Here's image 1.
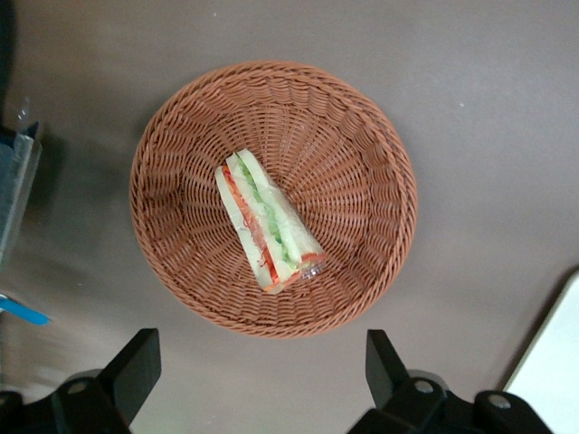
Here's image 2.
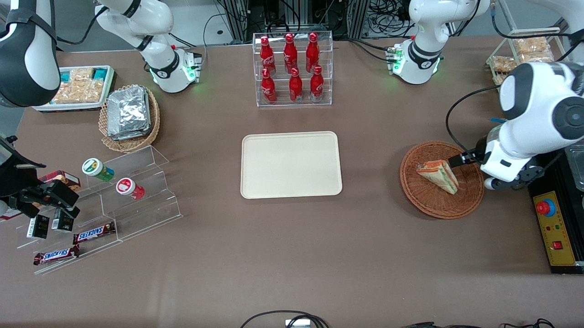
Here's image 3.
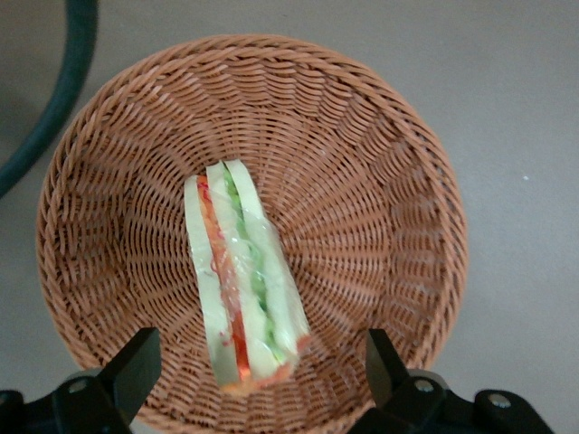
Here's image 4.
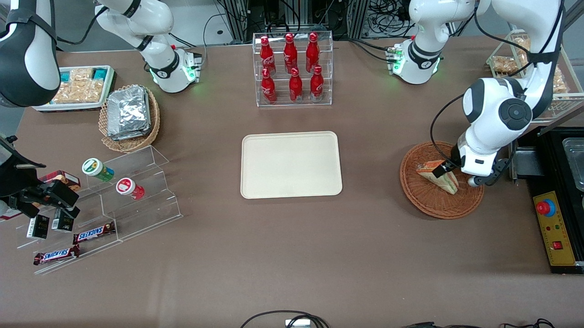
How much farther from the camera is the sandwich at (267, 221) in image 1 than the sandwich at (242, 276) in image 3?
121 mm
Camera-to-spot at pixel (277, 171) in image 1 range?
Around 381 mm
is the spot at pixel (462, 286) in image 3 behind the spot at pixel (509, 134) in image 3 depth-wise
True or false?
False
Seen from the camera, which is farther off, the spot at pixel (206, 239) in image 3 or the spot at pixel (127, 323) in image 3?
The spot at pixel (127, 323) in image 3
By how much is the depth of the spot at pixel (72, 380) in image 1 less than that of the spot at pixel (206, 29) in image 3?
163 mm
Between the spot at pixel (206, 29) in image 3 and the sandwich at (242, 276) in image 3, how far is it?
Around 195 mm
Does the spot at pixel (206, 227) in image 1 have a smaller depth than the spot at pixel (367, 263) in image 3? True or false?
False
